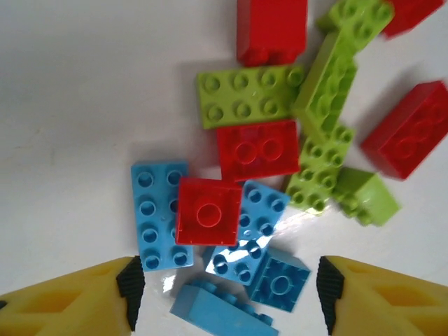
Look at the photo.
Give me the range from the camera to the red brick located at 208,210. [centimeters] A rough figure will do. Say it as you would aloud.
fourteen centimetres

State the distance between the gripper fingertips and the blue bricks located at 255,262. [centimeters] A rough figure will do. Say it as you would aloud.
nine centimetres

I need to line up with the red brick located at 208,210. How far sideways in centimeters? A rough figure will do. Say it as you would aloud.
one centimetre left

